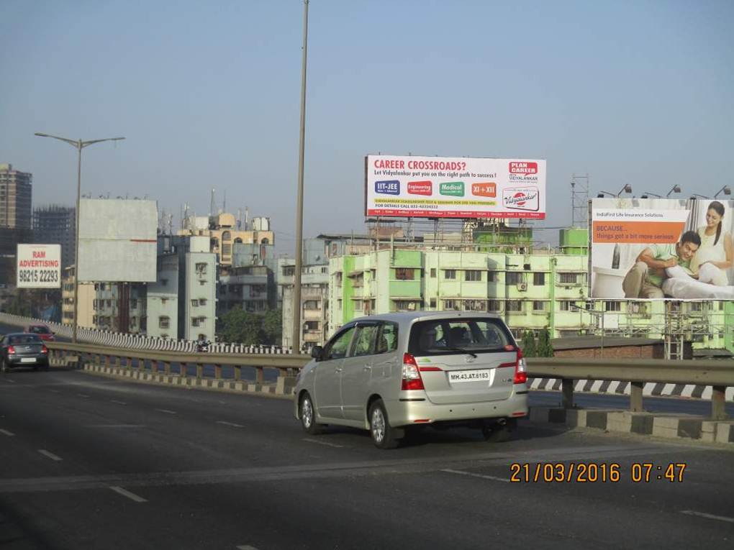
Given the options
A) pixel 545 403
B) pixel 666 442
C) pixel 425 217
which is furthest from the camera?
pixel 425 217

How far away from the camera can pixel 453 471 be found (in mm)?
11461

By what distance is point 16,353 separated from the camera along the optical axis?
43438mm

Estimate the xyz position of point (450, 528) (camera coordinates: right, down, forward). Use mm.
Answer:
(633, 1935, 8242)

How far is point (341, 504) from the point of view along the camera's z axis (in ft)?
31.3

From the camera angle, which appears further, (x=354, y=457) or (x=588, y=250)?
(x=588, y=250)

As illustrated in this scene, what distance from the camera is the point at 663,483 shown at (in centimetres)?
1002

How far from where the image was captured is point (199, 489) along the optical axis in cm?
1069

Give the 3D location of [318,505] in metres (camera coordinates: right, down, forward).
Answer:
(-0.43, 2.03, 9.50)

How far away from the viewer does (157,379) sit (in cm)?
3672

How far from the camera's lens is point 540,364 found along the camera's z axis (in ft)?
55.2

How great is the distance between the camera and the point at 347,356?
48.5ft

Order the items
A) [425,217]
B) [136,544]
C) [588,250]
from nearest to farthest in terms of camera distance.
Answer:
[136,544] → [588,250] → [425,217]

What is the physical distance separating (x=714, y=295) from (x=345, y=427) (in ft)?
129

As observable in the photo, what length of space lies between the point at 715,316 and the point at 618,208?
27.7 meters

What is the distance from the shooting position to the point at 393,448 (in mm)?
13656

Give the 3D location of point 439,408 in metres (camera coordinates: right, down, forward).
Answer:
(0.86, 1.58, 12.88)

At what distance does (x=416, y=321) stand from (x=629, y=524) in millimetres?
5407

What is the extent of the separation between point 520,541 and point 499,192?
2714 inches

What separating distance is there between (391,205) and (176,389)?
1719 inches

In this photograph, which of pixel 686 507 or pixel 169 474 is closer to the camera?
pixel 686 507

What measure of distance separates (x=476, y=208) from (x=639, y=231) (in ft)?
75.3

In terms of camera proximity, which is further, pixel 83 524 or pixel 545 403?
pixel 545 403
